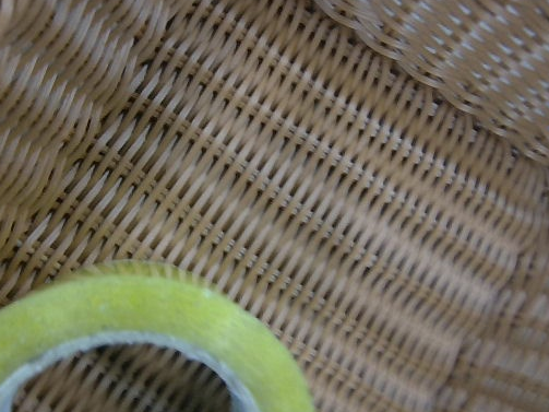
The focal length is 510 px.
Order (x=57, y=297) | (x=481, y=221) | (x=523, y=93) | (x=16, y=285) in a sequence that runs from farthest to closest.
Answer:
(x=481, y=221) → (x=523, y=93) → (x=16, y=285) → (x=57, y=297)

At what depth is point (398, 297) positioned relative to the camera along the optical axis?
0.692ft

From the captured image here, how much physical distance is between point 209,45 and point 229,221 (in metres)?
0.068

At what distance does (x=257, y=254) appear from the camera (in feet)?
0.653

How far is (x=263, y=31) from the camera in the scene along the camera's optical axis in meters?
0.197

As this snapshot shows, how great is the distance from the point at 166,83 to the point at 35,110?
0.171ft

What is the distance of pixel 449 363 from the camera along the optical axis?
0.707ft

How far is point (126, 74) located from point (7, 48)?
5.4 cm

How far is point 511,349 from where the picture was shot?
20.7cm

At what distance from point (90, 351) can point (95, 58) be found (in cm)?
10.3

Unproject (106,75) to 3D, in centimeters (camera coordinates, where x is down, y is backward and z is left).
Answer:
(-4.5, -17.2, 5.8)

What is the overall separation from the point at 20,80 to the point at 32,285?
75mm

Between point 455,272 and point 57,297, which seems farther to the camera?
point 455,272

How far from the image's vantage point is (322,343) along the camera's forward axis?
203mm

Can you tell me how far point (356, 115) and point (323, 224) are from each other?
0.151 feet

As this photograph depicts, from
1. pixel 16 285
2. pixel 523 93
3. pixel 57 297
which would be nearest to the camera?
pixel 57 297

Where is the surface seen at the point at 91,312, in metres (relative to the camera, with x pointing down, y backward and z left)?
(0.027, -0.126, 0.046)

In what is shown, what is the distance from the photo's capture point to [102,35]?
0.161 meters

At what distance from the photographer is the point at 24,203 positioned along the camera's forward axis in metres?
0.169

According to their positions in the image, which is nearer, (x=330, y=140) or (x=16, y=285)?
(x=16, y=285)

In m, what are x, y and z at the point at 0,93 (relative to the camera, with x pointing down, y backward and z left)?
(-0.031, -0.136, 0.076)

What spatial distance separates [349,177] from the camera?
0.673 ft

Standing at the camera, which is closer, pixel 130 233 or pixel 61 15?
pixel 61 15
